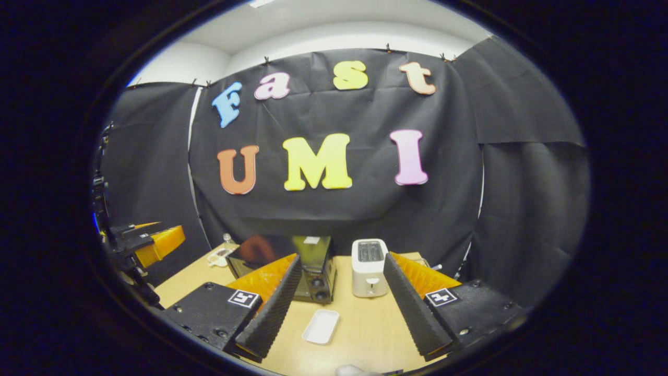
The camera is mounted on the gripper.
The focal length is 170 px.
The camera depth at the surface at (360,238) is 31.0 inches.
The camera depth at the surface at (430,93) is 26.4 inches.
The camera depth at the surface at (355,177) is 30.6 inches.
The camera depth at the surface at (381,299) is 17.1 inches.
The camera depth at the surface at (211,126) is 30.0 inches.
The camera depth at the surface at (439,125) is 26.3 inches.
As the crow flies, the surface at (381,299) to the surface at (360,238) is 15.2 inches.
The surface at (265,199) is at a depth of 33.3 inches.
